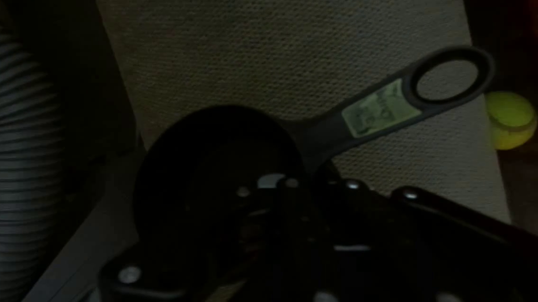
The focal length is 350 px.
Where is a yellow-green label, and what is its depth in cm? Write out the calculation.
Position in the image: (383, 108)
Edges: (348, 128), (405, 98)
Size in the image = sqrt((405 - 348)^2 + (128 - 98)^2) = 64 px
Actual size ≈ 2.5 cm
Depth = focal length * actual size / size in the image = 350 * 2.5 / 64 = 13.7 cm
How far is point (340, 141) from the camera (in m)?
0.15
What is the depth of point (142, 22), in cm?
23.0
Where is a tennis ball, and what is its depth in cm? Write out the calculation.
Position in the image: (511, 112)
Edges: (508, 91), (517, 146)
Size in the image = sqrt((517 - 508)^2 + (146 - 91)^2) = 56 px
Actual size ≈ 5.7 cm
Depth = focal length * actual size / size in the image = 350 * 5.7 / 56 = 35.6 cm
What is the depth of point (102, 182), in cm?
59.0
